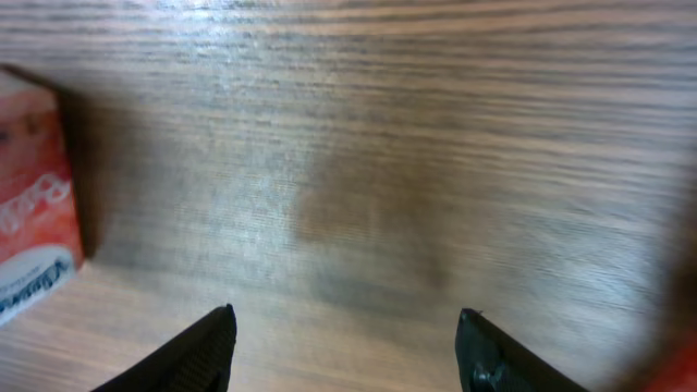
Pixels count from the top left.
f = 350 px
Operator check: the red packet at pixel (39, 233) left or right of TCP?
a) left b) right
a
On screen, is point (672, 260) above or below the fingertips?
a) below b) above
b
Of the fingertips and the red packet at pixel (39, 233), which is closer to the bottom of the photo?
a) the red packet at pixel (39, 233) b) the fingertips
b
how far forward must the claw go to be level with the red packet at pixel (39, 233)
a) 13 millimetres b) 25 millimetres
b
